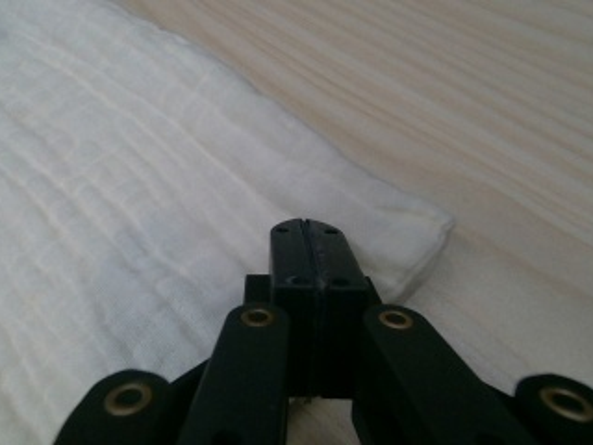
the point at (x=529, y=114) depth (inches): 5.7
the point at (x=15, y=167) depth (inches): 5.1
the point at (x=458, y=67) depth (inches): 6.0
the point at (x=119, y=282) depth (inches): 4.5
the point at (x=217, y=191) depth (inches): 4.5
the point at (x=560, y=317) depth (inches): 4.5
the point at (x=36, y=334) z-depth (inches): 4.2
